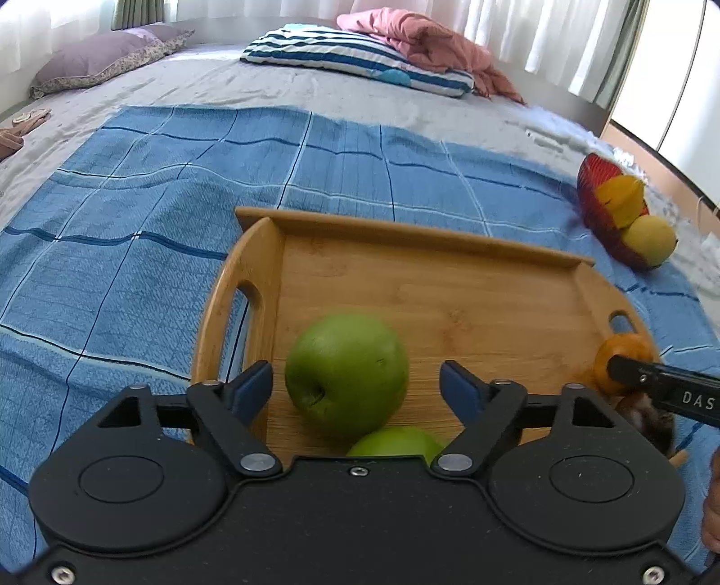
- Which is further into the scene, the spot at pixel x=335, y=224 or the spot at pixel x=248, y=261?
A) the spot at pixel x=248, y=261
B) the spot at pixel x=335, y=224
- B)
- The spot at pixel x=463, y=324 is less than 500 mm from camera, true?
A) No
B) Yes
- B)
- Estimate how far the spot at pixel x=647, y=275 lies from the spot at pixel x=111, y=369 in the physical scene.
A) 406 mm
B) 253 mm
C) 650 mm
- C)
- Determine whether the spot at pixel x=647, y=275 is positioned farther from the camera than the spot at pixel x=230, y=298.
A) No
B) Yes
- B)
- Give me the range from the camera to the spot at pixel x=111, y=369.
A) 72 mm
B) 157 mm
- B)
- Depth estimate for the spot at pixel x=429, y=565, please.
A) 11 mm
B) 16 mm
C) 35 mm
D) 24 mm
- C)
